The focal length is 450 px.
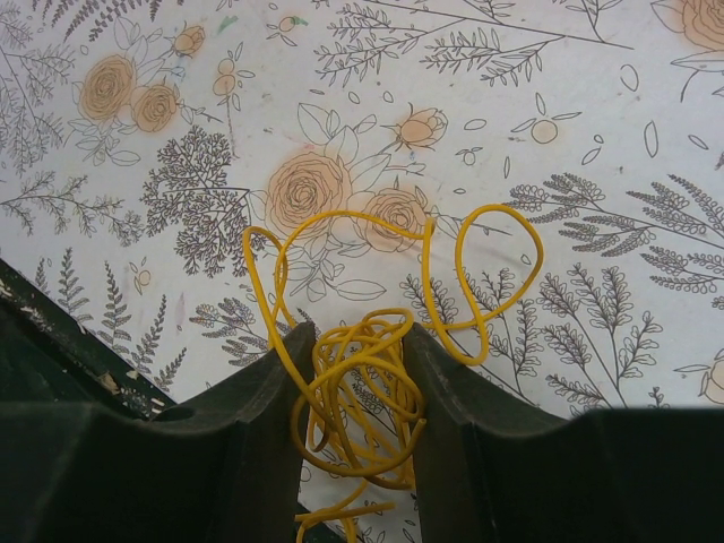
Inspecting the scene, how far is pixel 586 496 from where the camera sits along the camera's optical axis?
3.5 cm

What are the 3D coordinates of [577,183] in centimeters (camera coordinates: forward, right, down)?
(15.6, 7.6, -3.3)

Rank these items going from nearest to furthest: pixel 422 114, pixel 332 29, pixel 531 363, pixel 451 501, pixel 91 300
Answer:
pixel 451 501 → pixel 531 363 → pixel 422 114 → pixel 332 29 → pixel 91 300

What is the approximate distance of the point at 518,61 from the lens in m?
0.17

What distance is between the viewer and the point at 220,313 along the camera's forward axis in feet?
0.64

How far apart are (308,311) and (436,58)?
11.7 centimetres

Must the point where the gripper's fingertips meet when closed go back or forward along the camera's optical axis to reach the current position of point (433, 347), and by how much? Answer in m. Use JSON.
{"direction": "back", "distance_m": 0.034}

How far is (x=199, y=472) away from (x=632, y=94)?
0.583 ft

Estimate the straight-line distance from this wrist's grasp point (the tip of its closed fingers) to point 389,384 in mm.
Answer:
23

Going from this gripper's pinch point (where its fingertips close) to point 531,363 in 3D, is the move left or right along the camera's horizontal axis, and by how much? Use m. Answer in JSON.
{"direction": "right", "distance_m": 0.059}

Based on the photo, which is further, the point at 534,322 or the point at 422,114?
the point at 422,114

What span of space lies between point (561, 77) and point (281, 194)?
0.396 ft

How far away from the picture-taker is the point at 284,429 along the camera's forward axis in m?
0.09

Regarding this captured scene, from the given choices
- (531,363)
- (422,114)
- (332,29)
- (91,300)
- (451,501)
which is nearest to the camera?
(451,501)

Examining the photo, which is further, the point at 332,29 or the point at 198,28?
the point at 198,28

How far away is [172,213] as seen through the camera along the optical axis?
214 mm

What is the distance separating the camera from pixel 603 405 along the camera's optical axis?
14.2 cm

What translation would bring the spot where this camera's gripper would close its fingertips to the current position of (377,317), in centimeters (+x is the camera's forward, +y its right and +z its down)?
(2.2, 0.7, -0.3)

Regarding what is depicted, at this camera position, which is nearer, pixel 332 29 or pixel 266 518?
pixel 266 518

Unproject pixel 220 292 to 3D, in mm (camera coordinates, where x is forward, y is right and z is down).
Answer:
(198, -63, 7)

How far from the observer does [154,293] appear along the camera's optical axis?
209mm

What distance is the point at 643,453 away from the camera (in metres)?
0.03

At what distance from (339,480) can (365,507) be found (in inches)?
0.53

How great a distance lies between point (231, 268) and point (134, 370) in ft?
0.27

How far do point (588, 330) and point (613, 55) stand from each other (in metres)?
0.10

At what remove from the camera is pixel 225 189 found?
206 millimetres

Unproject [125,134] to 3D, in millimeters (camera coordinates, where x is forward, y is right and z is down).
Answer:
(234, -126, -76)
